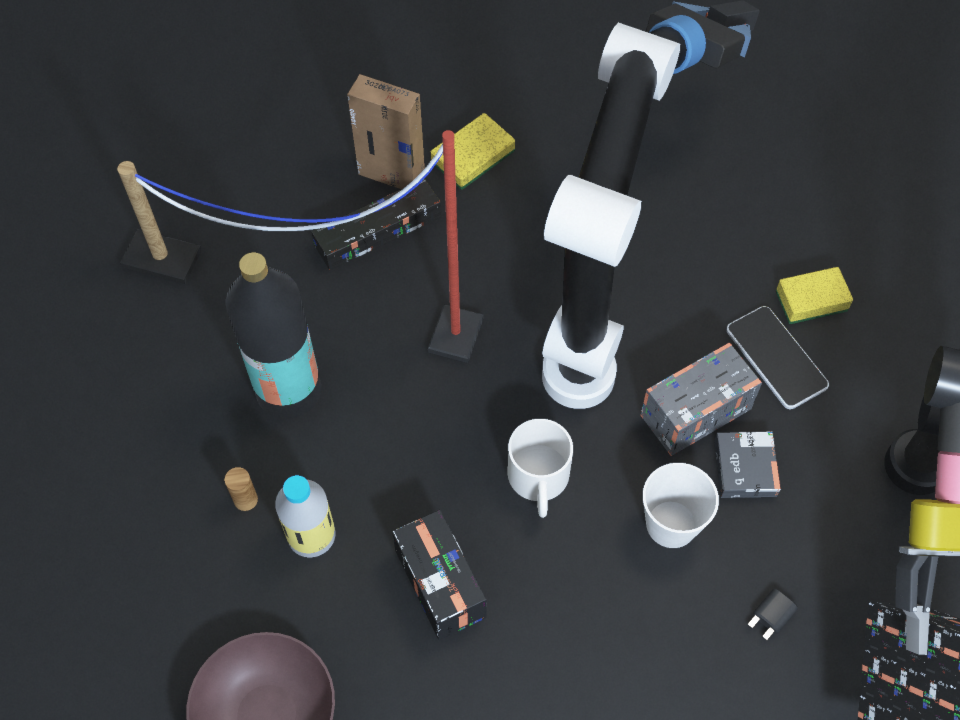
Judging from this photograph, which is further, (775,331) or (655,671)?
(775,331)

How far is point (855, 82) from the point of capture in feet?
6.57

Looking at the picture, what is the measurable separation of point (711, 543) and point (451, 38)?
899mm

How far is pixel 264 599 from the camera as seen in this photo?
1.62 metres

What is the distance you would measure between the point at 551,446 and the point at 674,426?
6.51 inches

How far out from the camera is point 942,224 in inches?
73.96

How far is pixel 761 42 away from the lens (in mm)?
2042

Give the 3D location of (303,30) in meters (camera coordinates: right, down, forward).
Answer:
(-0.277, -0.517, 2.056)

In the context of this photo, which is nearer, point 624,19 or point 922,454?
point 922,454

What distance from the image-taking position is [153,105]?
1985mm

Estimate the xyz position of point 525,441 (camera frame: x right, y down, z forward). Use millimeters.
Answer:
(59, 105, 1691)

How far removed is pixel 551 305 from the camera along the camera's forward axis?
181.6cm

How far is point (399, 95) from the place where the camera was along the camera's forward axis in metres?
1.76

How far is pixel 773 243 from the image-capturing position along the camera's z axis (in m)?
1.86

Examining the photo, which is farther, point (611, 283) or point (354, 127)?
point (354, 127)

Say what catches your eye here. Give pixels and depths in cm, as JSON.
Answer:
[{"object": "bottle", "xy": [273, 338], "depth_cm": 154.8}, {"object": "cylinder", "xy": [241, 489], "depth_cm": 161.4}]

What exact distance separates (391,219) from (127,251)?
374 mm

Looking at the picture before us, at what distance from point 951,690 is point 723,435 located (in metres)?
0.50
